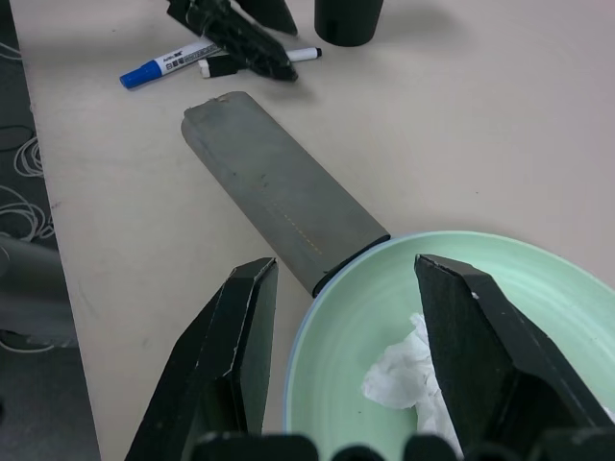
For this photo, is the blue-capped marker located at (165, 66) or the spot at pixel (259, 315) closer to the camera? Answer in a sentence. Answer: The blue-capped marker located at (165, 66) and the spot at pixel (259, 315) differ in depth, and the closer of them is the spot at pixel (259, 315).
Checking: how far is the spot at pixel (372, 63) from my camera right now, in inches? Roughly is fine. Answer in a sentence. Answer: The range from the camera to the spot at pixel (372, 63) is 11 in.
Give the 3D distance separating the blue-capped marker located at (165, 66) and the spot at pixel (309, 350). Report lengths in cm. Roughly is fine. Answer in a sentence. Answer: In the real scene, the blue-capped marker located at (165, 66) and the spot at pixel (309, 350) are separated by 21 cm, point to point.
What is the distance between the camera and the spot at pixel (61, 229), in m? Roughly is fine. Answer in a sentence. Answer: The estimated depth of the spot at pixel (61, 229) from the camera is 0.19 m.
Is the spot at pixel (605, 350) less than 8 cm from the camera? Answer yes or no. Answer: no
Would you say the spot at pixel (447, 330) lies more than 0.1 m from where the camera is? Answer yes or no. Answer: no
